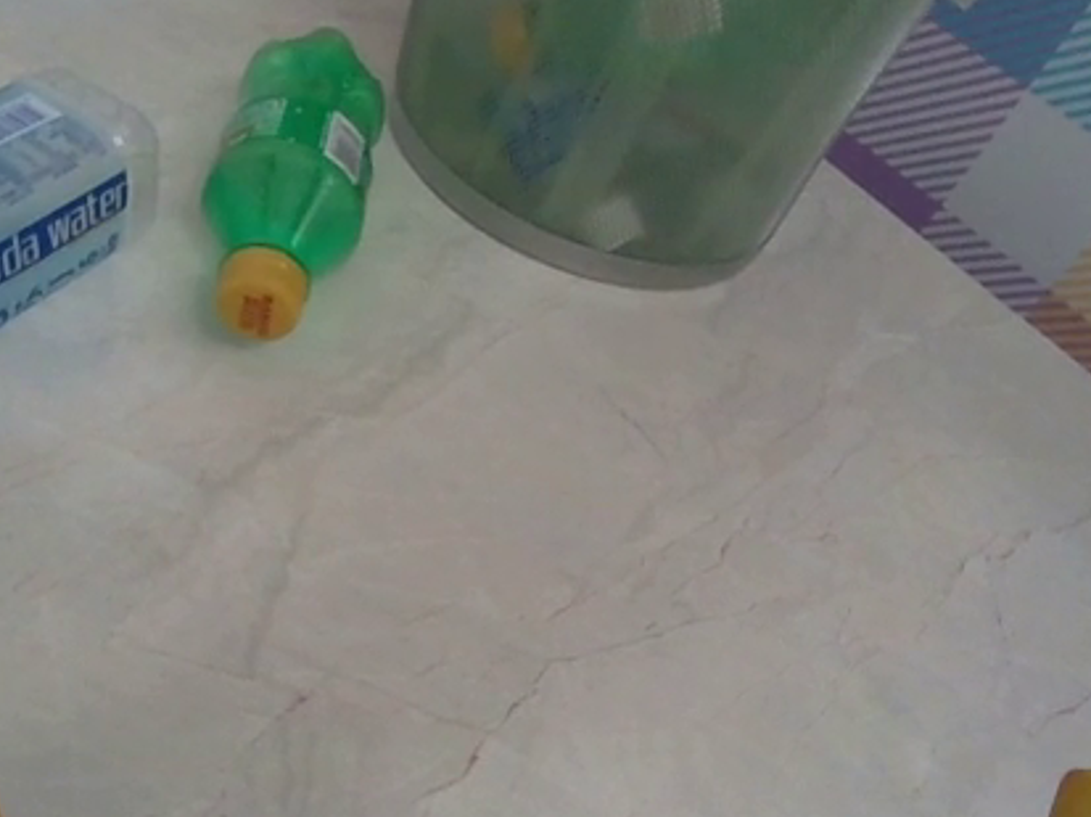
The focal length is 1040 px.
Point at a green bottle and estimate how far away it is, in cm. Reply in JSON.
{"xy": [291, 175], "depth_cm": 37.3}
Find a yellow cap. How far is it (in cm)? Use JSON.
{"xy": [260, 281], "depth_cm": 35.3}
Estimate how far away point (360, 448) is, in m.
0.375
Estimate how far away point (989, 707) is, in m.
0.387
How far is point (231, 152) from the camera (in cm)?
38.2
